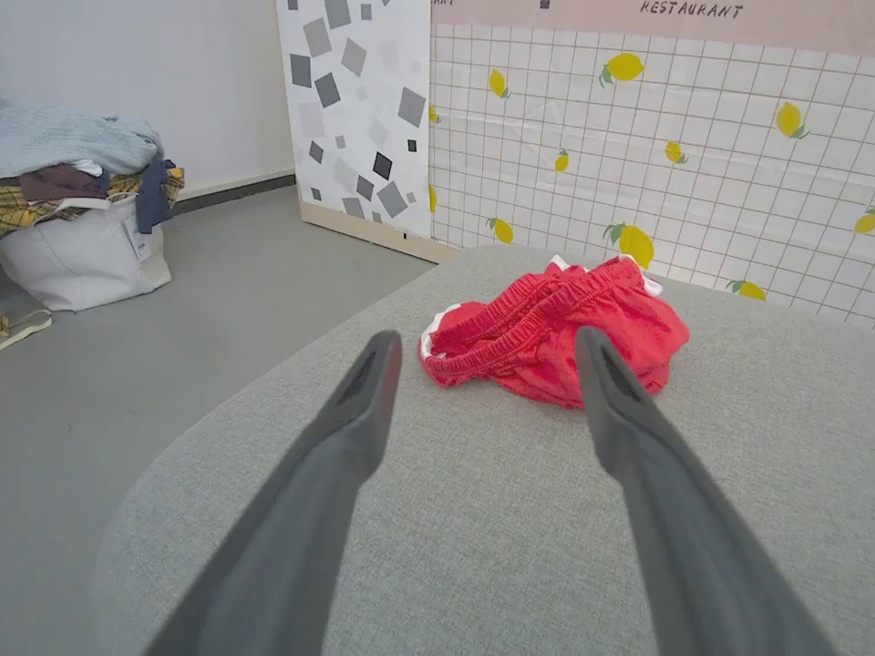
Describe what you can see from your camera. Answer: Two dark gripper fingers reach over a grey surface with a crumpled red piece of fabric on it, with patterned panels behind and a white container heaped with clothes on the floor to the left.
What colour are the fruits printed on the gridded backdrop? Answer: Yellow
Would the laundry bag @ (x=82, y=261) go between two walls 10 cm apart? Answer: No.
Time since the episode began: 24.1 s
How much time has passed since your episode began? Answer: 24.1 seconds have passed since the episode began.
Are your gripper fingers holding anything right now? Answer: No, the gripper fingers are open with nothing between their tips.
